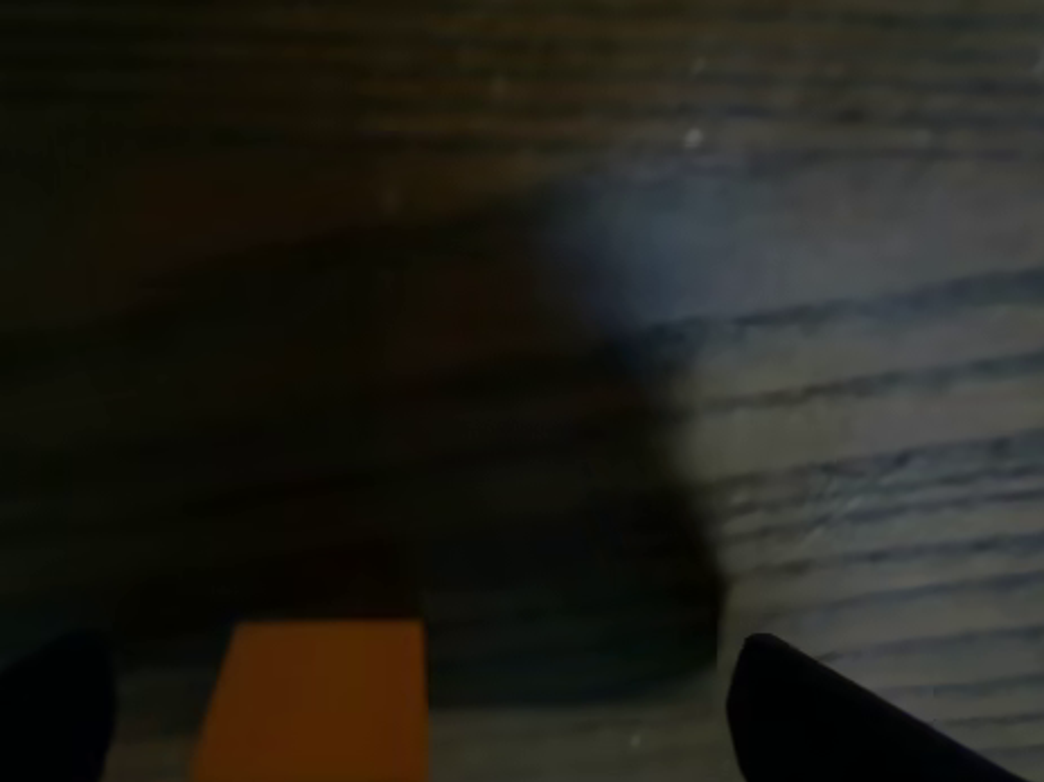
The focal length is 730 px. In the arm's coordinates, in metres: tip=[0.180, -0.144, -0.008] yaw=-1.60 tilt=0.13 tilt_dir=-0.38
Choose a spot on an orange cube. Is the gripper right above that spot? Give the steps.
Orange cube: pixel (310, 720)
Spot straight below the gripper: (415, 665)
Gap right in the picture ~ -0.012 m
Gap up in the picture ~ 0.006 m (as if seen from straight overhead; perspective puts the point's pixel below the landing spot)
Picture right, in the arm's axes = (cos(yaw), sin(yaw)) = (cos(-1.60), sin(-1.60)) = (-0.029, -1.000)
Picture up, in the arm's axes = (-sin(yaw), cos(yaw)) = (1.000, -0.029)
Move = gap right * picture right + gap up * picture up = -0.012 * (-0.029, -1.000) + 0.006 * (1.000, -0.029) = (0.006, 0.012) m
Goal = tip + move = (0.180, -0.144) + (0.006, 0.012) = (0.186, -0.132) m
Length of the move = sqrt(0.006**2 + 0.012**2) = 0.013 m
Lined up (within 0.02 m)? 0.013 < 0.02, so yes
